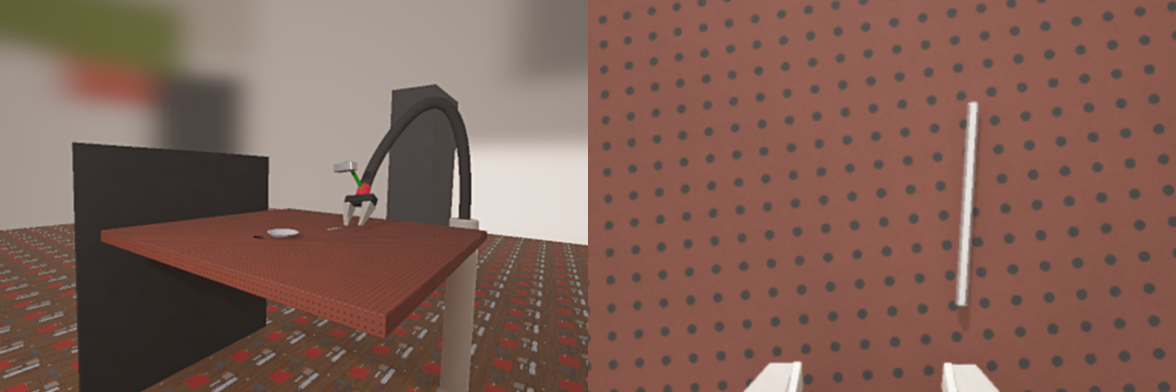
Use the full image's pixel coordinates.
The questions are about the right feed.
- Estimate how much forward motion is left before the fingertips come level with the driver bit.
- Approximately 3.3 cm
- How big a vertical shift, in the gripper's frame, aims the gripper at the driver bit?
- Up by 4.1 cm
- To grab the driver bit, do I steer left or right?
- Right
